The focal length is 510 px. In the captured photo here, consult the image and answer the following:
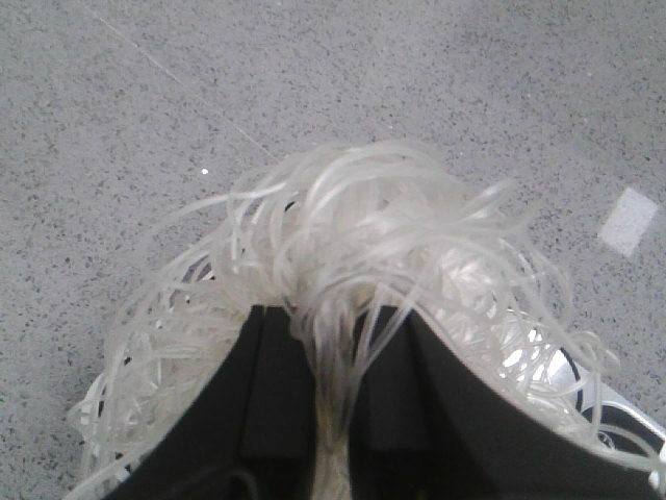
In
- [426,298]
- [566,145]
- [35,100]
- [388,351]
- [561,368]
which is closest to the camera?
[388,351]

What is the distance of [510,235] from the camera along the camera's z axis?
0.855ft

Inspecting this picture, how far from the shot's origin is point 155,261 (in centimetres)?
24.1

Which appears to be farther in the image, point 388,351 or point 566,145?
point 566,145

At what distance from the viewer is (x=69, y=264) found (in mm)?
236

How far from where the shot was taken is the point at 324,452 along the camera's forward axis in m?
0.10

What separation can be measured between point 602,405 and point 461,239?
121mm

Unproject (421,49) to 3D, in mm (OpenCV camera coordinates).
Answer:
(56, -113, 328)

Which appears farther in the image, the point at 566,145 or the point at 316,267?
the point at 566,145

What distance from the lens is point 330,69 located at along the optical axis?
0.31m

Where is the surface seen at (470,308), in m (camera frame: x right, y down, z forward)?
(0.036, 0.021, 0.133)

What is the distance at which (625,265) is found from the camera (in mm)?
269

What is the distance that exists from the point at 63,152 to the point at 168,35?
9.7cm

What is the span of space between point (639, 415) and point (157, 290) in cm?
20.4

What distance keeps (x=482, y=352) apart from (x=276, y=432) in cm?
8.3

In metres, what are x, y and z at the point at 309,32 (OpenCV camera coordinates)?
(-0.015, -0.123, 0.324)

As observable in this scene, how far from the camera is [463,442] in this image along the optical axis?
68 mm

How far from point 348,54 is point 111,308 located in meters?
0.20

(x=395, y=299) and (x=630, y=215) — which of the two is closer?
(x=395, y=299)

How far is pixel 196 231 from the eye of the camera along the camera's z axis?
250mm

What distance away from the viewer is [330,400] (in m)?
0.10

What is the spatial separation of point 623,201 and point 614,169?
0.86 inches

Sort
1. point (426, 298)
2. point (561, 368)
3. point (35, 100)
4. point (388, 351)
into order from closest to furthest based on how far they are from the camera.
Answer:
point (388, 351) < point (426, 298) < point (561, 368) < point (35, 100)
